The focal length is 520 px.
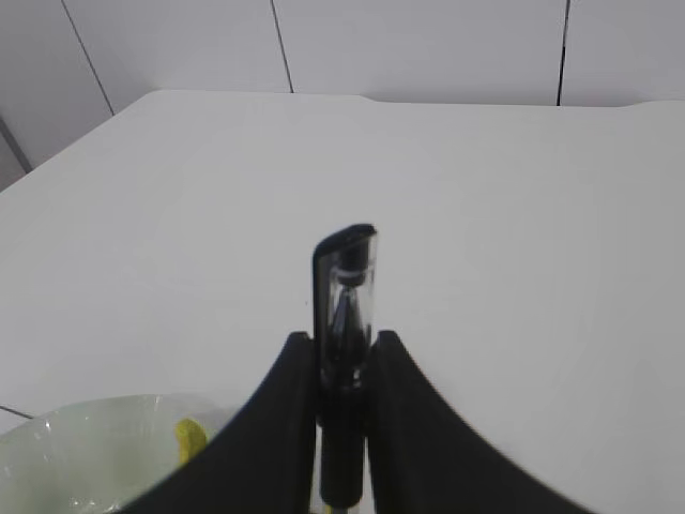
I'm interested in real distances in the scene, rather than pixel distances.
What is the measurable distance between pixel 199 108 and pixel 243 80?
0.286 feet

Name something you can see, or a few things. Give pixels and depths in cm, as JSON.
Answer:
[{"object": "black pen", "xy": [345, 283], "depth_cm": 10.0}]

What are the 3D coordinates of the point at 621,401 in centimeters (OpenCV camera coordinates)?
(18.4, 11.0, 35.2)

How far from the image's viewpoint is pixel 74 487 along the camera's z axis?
13.46 inches

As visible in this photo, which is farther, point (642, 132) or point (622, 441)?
point (642, 132)

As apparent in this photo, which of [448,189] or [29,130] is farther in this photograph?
[29,130]

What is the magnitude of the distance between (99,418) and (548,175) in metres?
0.48

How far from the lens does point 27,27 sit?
1.00 meters

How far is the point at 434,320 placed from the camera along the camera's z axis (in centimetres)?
43.2

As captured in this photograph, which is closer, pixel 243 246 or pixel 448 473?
pixel 448 473

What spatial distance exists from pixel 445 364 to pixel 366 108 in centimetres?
48.1

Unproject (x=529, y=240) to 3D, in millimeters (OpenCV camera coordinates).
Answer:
(173, 4, 493)

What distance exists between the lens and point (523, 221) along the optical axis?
0.52 m

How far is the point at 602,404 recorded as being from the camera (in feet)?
1.16

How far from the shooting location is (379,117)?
751mm

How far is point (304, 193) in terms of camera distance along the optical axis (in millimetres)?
622

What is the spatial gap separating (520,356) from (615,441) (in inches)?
3.26

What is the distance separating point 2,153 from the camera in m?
1.25
